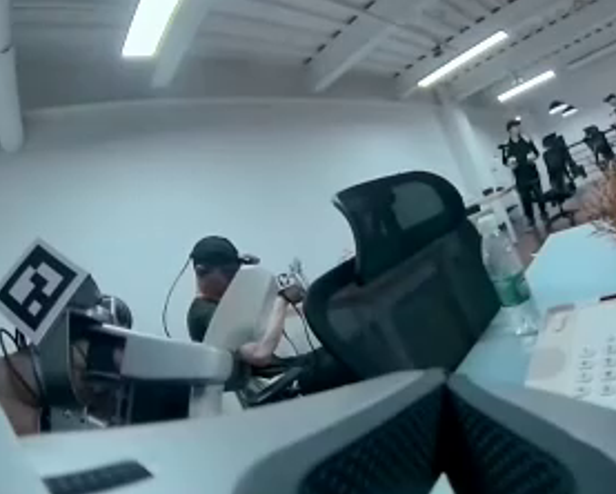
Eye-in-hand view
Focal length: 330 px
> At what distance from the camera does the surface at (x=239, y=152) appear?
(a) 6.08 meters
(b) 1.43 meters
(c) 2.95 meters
c
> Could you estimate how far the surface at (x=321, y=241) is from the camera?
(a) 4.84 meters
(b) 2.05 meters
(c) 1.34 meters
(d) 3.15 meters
d
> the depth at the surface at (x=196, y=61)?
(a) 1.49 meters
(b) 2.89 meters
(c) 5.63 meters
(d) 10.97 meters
b
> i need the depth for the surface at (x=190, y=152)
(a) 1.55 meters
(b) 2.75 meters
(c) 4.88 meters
b
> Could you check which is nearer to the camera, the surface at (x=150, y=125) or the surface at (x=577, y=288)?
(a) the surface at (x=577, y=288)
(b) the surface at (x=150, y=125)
a
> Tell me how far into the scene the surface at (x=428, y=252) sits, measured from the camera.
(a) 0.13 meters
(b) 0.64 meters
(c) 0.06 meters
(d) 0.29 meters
b
